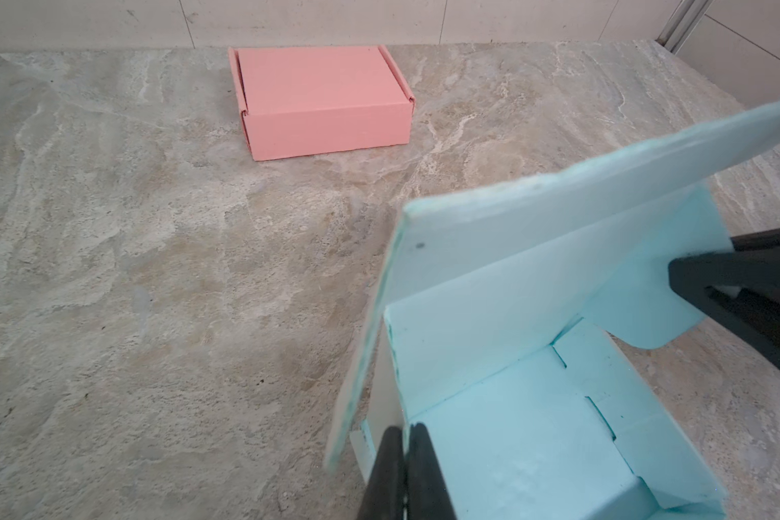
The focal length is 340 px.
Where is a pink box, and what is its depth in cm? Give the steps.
Position in the image: (321, 98)
Opposite edges: (238, 104), (407, 85)
Size in pixels = √((407 − 238)² + (104 − 85)²) = 170 px
Physical size ≈ 15.4 cm
Distance = focal length × physical size / size in pixels = 340 × 15.4 / 170 = 30.8 cm
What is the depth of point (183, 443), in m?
0.182
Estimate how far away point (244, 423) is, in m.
0.191
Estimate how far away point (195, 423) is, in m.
0.188
